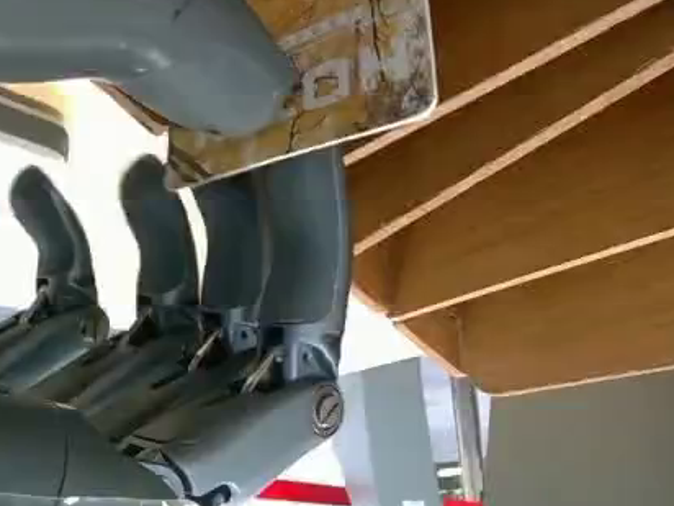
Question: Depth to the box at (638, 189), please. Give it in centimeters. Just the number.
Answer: 15.3

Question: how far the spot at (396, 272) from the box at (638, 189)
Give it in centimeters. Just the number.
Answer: 6.5

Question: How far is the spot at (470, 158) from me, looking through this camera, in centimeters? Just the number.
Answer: 15.2

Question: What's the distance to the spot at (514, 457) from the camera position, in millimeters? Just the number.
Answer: 284

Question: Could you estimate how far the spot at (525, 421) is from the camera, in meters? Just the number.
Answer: 0.289

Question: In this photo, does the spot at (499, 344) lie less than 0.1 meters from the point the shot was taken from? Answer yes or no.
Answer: no

